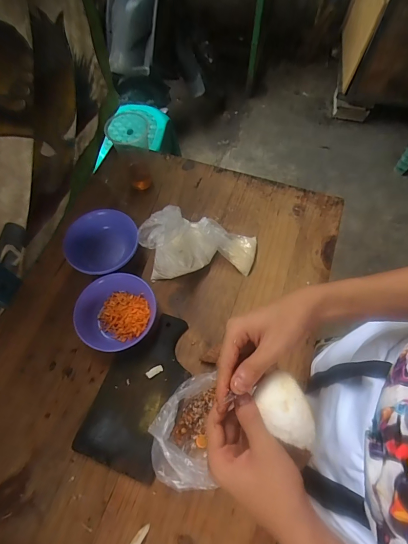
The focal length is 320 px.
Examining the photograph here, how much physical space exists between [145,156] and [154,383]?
577mm

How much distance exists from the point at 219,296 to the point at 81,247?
323 millimetres

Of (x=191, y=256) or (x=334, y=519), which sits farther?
(x=191, y=256)

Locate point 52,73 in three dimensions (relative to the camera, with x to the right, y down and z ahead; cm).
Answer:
(-39.5, -51.9, 82.9)

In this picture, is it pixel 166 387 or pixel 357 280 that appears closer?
pixel 357 280

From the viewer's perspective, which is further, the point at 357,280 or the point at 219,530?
the point at 219,530

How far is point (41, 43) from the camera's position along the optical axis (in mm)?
786

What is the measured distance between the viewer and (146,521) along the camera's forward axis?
18.99 inches

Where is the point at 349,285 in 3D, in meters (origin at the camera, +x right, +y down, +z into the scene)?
(0.158, 0.015, 0.345)

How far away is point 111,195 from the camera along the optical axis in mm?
816

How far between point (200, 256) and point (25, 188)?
495 millimetres

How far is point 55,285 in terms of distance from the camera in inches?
27.21

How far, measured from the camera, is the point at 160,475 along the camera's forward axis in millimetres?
466

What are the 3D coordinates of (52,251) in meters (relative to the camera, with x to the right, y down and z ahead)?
(-0.347, -0.047, 0.728)

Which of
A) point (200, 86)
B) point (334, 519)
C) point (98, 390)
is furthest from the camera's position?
point (200, 86)

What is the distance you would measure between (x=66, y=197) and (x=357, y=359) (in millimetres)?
903

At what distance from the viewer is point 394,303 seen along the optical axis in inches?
13.41

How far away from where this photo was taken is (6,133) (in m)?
0.72

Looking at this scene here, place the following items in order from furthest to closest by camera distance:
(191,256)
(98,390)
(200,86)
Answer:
(200,86) → (191,256) → (98,390)

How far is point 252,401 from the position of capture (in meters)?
0.31

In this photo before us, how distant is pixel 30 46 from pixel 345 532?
1.01m

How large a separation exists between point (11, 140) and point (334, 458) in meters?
0.85

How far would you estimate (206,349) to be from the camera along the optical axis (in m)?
0.60
